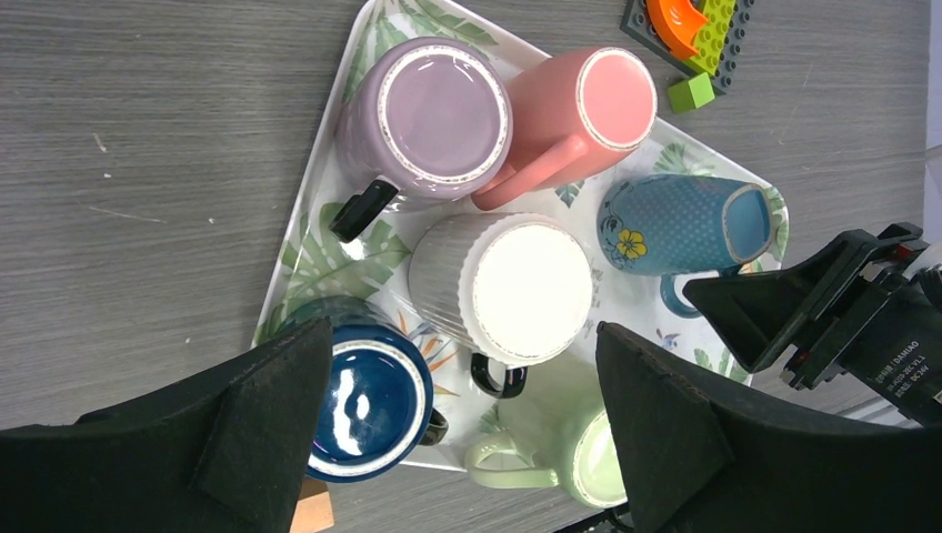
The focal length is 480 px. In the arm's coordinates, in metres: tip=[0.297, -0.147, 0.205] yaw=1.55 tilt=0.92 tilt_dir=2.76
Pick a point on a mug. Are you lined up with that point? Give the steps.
Mug: pixel (583, 99)
Where the gripper would land if lowered straight down: (349, 288)
Offset right in the image ≈ 0.103 m
Offset up in the image ≈ 0.105 m
Image right, in the arm's axes = (cos(yaw), sin(yaw)) = (cos(1.55), sin(1.55)) = (0.021, 1.000)
Image up, in the arm's axes = (-sin(yaw), cos(yaw)) = (-1.000, 0.021)
Move = offset right × image right + offset up × image up = 0.103 × (0.021, 1.000) + 0.105 × (-1.000, 0.021) = (-0.103, 0.105) m
Target = tip + move = (0.297, -0.147) + (-0.103, 0.105) = (0.194, -0.042) m
Length of the move = √((-0.103)² + 0.105²) = 0.147 m
Lined up (within 0.02 m)? 0.147 ≥ 0.02, so no
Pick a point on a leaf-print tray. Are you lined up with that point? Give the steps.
Leaf-print tray: pixel (324, 267)
Where the gripper would land if lowered straight down: (349, 288)
Offset right in the image ≈ -0.015 m
Offset up in the image ≈ 0.014 m
Image right, in the arm's axes = (cos(yaw), sin(yaw)) = (cos(1.55), sin(1.55)) = (0.021, 1.000)
Image up, in the arm's axes = (-sin(yaw), cos(yaw)) = (-1.000, 0.021)
Move = offset right × image right + offset up × image up = -0.015 × (0.021, 1.000) + 0.014 × (-1.000, 0.021) = (-0.014, -0.015) m
Target = tip + move = (0.297, -0.147) + (-0.014, -0.015) = (0.283, -0.162) m
Length of the move = √((-0.014)² + (-0.015)²) = 0.021 m
Lined up (within 0.02 m)? 0.021 ≥ 0.02, so no
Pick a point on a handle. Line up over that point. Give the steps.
Handle: pixel (570, 149)
Where the gripper would land if lowered straight down: (349, 288)
Offset right in the image ≈ 0.102 m
Offset up in the image ≈ 0.081 m
Image right, in the arm's axes = (cos(yaw), sin(yaw)) = (cos(1.55), sin(1.55)) = (0.021, 1.000)
Image up, in the arm's axes = (-sin(yaw), cos(yaw)) = (-1.000, 0.021)
Move = offset right × image right + offset up × image up = 0.102 × (0.021, 1.000) + 0.081 × (-1.000, 0.021) = (-0.079, 0.104) m
Target = tip + move = (0.297, -0.147) + (-0.079, 0.104) = (0.218, -0.043) m
Length of the move = √((-0.079)² + 0.104²) = 0.131 m
Lined up already (within 0.02 m)? 0.131 ≥ 0.02, so no
